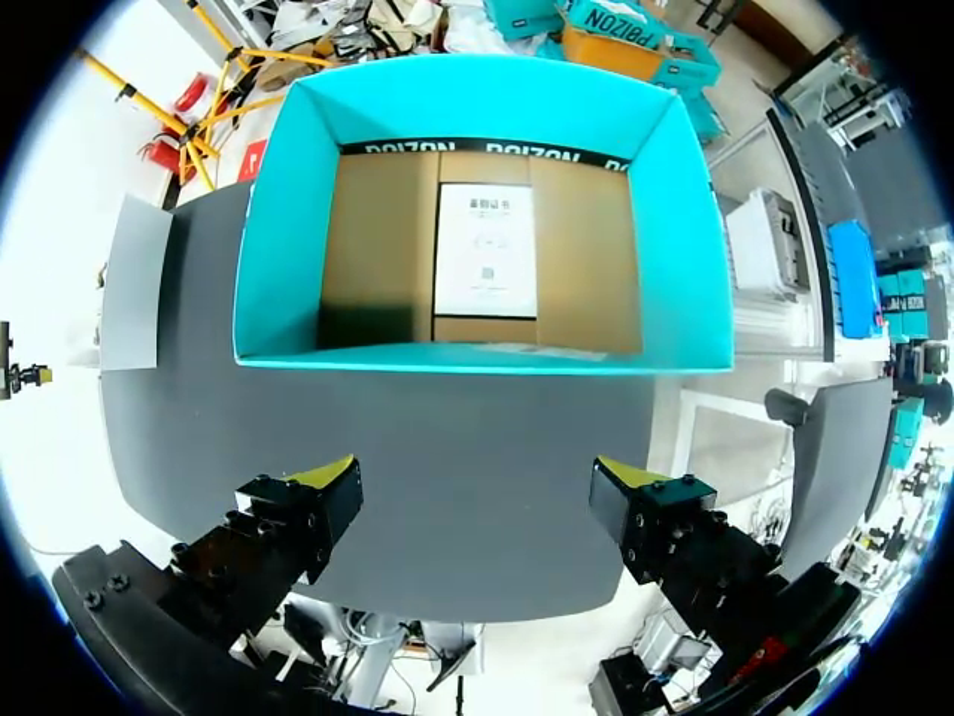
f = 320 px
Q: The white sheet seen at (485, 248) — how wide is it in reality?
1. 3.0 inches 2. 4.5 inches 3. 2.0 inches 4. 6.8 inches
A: 2.
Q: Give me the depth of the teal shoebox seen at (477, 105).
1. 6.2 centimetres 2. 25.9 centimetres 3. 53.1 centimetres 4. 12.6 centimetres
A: 2.
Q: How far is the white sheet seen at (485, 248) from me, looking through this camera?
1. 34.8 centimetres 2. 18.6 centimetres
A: 1.
